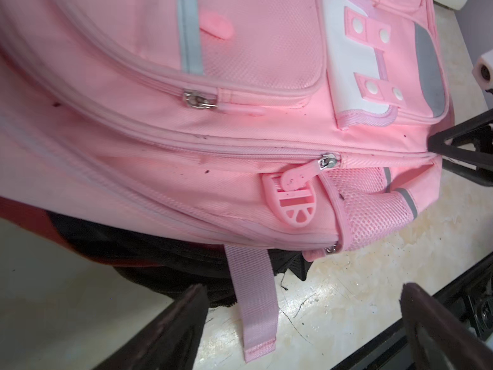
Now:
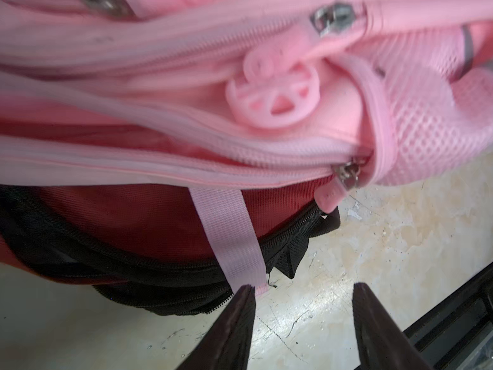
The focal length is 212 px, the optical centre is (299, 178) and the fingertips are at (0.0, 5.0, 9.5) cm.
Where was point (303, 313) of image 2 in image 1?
[309, 296]
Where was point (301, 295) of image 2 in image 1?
[309, 278]
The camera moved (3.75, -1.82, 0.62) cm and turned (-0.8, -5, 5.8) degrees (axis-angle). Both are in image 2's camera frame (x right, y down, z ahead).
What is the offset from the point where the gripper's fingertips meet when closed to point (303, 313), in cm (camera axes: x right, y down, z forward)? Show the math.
In image 1: (309, 296)
Lens distortion: small
Without the rotation = (309, 296) rotated by (0.8, 5, -5.8) degrees = (339, 291)
Shift in x = 339 - 303 = 36 px
Pixels from centre = 339 - 299 = 40 px
Depth = (focal length · move right - pixels from centre · move ahead) / shift = (212 · 3.75 - 40 · 0.62) / 36 = (795 - 24.8) / 36 = 770.2 / 36 = 21.4 cm
Right of the camera ≈ 0.3 cm
Down from the camera ≈ 12.7 cm
From the fingertips = (right, down, depth) - fingertips = (0.3, 12.7, 21.4) - (0.0, 5.0, 9.5) = (0.3, 7.7, 11.9) cm
If I closed now, would that point be between the fingertips? no
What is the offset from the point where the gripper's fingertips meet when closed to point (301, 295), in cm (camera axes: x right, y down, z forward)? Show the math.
In image 1: (309, 278)
Lens distortion: small
Without the rotation = (309, 278) rotated by (0.8, 5, -5.8) degrees = (337, 273)
Shift in x = 337 - 301 = 36 px
Pixels from centre = 337 - 299 = 38 px
Depth = (focal length · move right - pixels from centre · move ahead) / shift = (212 · 3.75 - 38 · 0.62) / 36 = (795 - 23.56) / 36 = 771.44 / 36 = 21.4 cm
Right of the camera ≈ 0.1 cm
Down from the camera ≈ 11.0 cm
From the fingertips = (right, down, depth) - fingertips = (0.1, 11.0, 21.4) - (0.0, 5.0, 9.5) = (0.1, 6.0, 11.9) cm
If I closed now, would that point be between the fingertips? no
